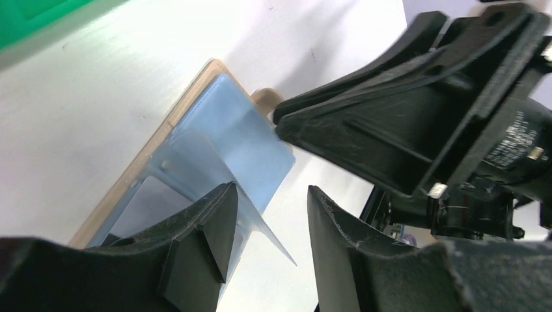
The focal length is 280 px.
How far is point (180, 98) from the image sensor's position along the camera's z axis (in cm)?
17.5

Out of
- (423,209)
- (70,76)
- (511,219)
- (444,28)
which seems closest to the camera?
(70,76)

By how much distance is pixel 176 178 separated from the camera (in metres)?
0.168

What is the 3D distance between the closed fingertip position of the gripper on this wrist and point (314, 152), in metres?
0.031

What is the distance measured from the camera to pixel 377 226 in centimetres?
39.5

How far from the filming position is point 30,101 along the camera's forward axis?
0.398ft

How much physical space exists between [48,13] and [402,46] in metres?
0.177

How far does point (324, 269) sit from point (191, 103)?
0.136 m

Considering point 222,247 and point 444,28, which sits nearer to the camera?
point 222,247

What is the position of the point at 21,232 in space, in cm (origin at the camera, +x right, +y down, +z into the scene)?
(-11.2, 3.2, 12.1)

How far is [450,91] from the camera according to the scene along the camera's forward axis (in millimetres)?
135

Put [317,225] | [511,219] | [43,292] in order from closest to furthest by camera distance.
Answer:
[43,292]
[317,225]
[511,219]

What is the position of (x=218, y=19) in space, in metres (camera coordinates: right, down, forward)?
(-0.042, -0.097, 0.194)

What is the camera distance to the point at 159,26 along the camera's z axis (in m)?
0.163

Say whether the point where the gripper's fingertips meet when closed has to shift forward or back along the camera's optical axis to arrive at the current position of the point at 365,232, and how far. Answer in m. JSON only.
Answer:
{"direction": "back", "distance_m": 0.067}

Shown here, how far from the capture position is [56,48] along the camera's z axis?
127mm

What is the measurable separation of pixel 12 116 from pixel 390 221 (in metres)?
0.422

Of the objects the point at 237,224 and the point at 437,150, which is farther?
the point at 237,224

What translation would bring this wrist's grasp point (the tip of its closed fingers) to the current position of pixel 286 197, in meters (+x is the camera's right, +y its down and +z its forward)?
(0.010, 0.018, 0.106)

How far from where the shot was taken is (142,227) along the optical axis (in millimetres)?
155

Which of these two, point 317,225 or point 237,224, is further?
point 237,224

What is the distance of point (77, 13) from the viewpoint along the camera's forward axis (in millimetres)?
133

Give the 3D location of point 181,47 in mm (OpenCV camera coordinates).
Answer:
(-61, -70, 174)

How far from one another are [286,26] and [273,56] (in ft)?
0.114

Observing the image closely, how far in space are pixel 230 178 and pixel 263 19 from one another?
13.1 centimetres

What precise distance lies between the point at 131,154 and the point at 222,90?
73mm

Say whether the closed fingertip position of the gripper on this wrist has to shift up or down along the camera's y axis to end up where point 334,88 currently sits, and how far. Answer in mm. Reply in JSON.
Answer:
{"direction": "up", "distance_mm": 59}
